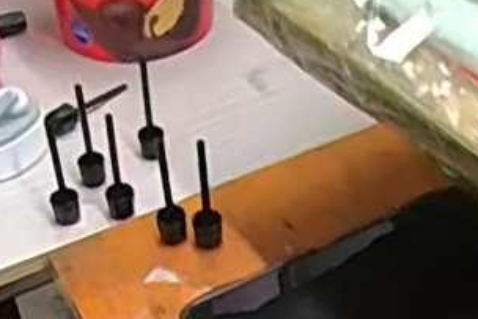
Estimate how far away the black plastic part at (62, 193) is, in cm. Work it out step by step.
Opposite edges: (48, 122), (59, 226)
Physical size ≈ 5.5 cm
Size in pixels = √((59 − 48)² + (226 − 122)²) = 105 px
Focal length ≈ 930 px
Depth = focal length × physical size / size in pixels = 930 × 5.5 / 105 = 48.7 cm
